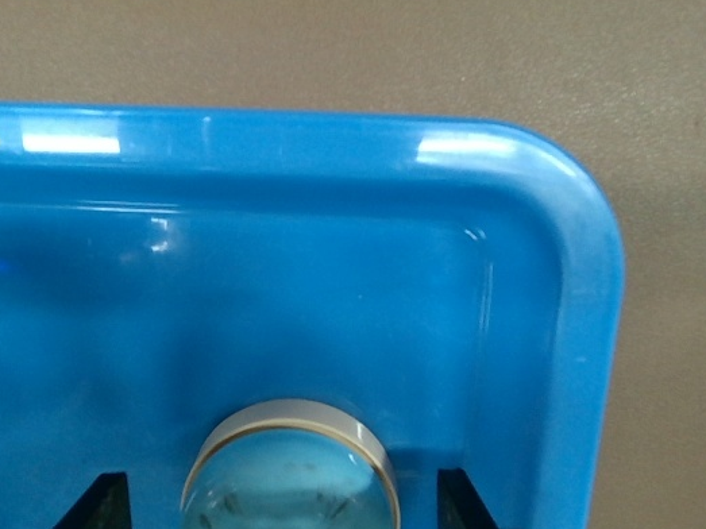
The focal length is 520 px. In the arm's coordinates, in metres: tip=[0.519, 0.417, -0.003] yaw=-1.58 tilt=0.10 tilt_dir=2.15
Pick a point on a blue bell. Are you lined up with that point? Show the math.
Blue bell: at (289, 502)
Going straight down, the gripper lands at: (283, 479)
Error right in the picture ≈ 0.007 m
Error up in the picture ≈ 0.014 m (as if seen from straight overhead; perspective puts the point's pixel below the landing spot)
Picture right, in the arm's axes = (cos(yaw), sin(yaw)) = (cos(-1.58), sin(-1.58)) = (-0.009, -1.000)
Picture up, in the arm's axes = (-sin(yaw), cos(yaw)) = (1.000, -0.009)
Move = error right × picture right + error up × picture up = 0.007 × (-0.009, -1.000) + 0.014 × (1.000, -0.009) = (0.014, -0.007) m
Target = tip + move = (0.519, 0.417) + (0.014, -0.007) = (0.533, 0.410) m
Distance to move = √(0.014² + (-0.007)²) = 0.016 m
Lined up (within 0.02 m)? 0.016 < 0.02, so yes
